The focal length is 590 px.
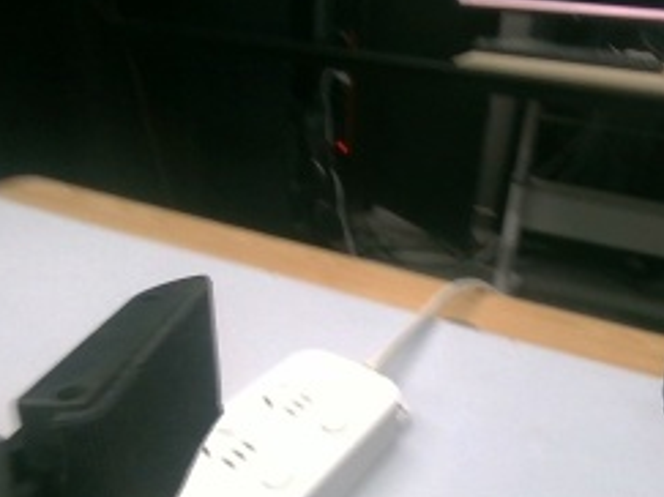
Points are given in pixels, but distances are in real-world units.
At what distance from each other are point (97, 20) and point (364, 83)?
977mm

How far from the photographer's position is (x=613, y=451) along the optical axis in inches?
12.33

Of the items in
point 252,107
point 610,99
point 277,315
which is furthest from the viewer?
point 252,107

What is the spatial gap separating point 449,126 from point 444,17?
13.41 inches

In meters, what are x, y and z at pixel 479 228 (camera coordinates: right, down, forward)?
(0.547, -0.075, 2.161)

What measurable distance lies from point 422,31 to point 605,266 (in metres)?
1.047

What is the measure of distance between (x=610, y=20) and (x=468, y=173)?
26.03 inches

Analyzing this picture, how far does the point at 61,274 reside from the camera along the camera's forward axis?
0.471m

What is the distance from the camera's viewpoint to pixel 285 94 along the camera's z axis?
1665 mm

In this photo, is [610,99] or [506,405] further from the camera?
[610,99]

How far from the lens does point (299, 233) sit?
188.7cm

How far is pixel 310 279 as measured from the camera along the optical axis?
1.703 ft

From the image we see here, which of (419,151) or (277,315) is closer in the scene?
(277,315)

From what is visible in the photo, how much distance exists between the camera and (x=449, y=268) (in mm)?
2046

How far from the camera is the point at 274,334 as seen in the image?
40.7 cm

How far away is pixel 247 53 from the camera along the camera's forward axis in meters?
1.339

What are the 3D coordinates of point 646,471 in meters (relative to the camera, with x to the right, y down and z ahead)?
(0.169, 0.120, 0.301)

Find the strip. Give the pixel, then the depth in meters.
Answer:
(263,481), 0.249 meters
